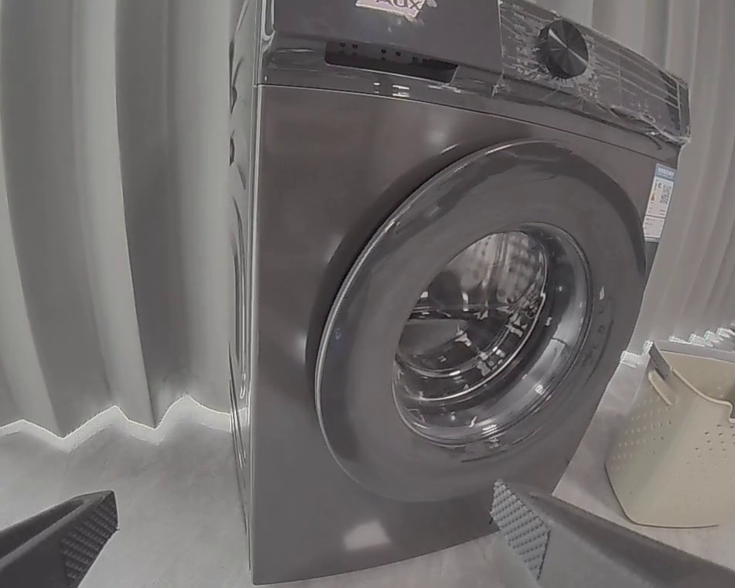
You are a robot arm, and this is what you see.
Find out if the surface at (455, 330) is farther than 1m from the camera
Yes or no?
No.
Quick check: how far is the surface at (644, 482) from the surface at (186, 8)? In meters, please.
1.307
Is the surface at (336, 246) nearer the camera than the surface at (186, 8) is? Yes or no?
Yes.
